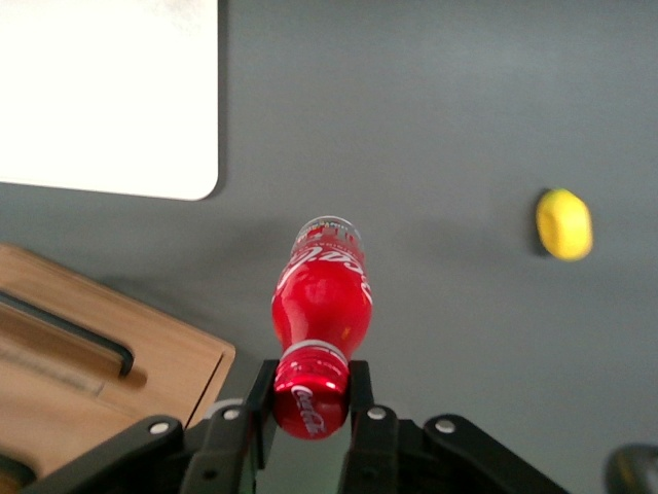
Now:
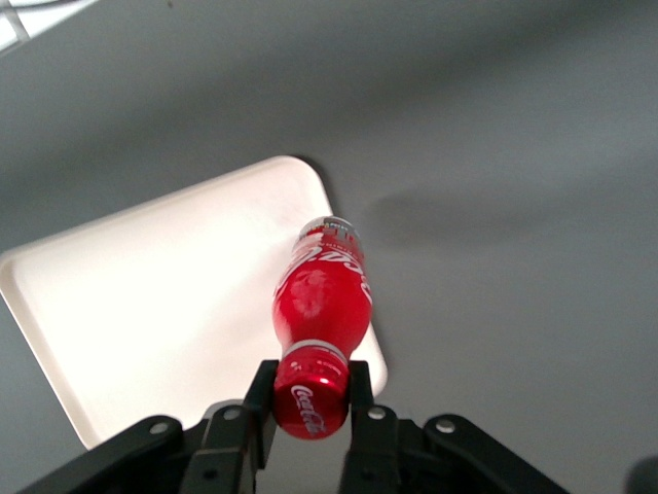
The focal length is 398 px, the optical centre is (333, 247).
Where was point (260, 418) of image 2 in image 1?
on the gripper
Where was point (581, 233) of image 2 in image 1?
[420, 129]
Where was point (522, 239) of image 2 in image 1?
[375, 114]
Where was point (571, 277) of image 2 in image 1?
[400, 164]
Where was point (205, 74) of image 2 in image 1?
out of view
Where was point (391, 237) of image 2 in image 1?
[270, 65]
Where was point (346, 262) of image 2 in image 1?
moved
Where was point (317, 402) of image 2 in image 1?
moved
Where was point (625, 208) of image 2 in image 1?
[459, 123]
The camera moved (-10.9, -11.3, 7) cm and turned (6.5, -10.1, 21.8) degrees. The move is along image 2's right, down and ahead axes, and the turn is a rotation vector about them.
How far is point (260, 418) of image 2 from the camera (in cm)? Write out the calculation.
Match in image 1: it moves with the camera, so can't triangulate
Estimated depth ≈ 11.8 cm
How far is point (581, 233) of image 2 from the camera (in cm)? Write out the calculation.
Match in image 1: (420, 129)
Lens distortion: small
With the camera's turn undone = (420, 129) rotated by (-6.5, 10.1, -21.8) degrees = (448, 134)
Parallax in x = 448 - 581 = -133 px
Pixels from centre = 448 - 333 = 115 px
Depth = (focal length · move right - pixels from centre · move ahead) / parallax = (398 · (-10.9) - 115 · 7) / (-133) = (-4338.2 - 805) / (-133) = -5143.2 / (-133) = 38.7 cm
